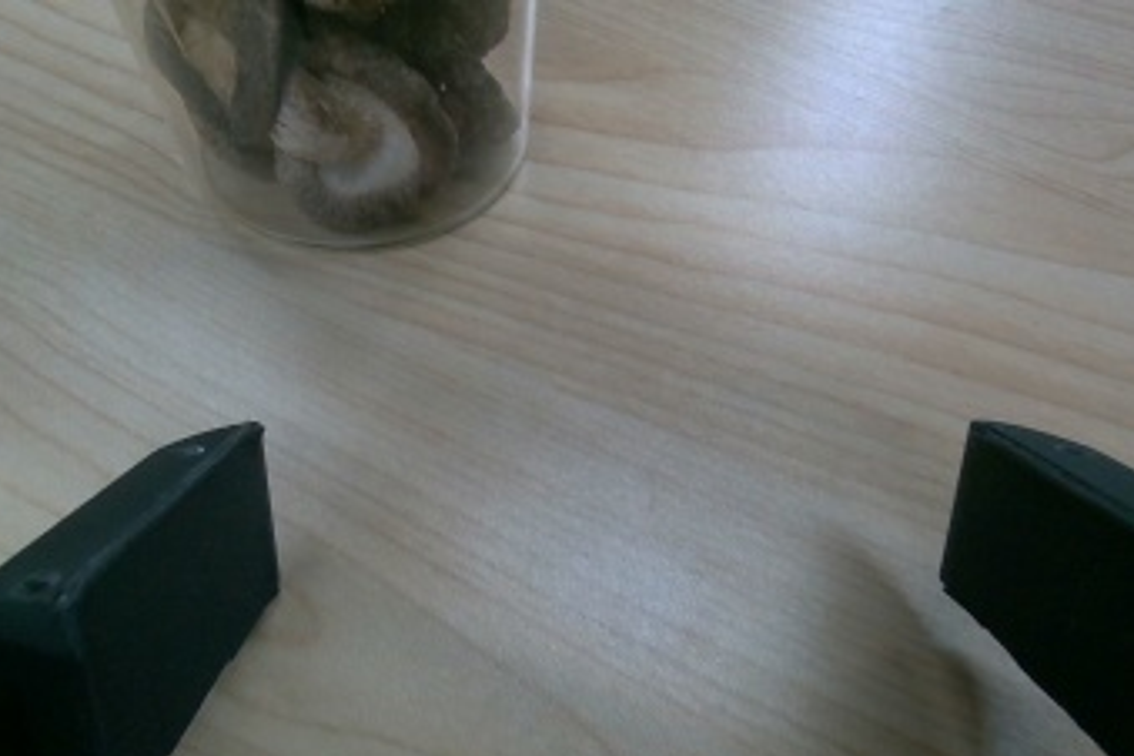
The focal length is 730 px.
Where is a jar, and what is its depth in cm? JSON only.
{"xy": [349, 102], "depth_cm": 10.4}
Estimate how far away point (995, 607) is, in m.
0.080
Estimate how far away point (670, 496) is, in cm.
10.7
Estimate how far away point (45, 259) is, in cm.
12.1
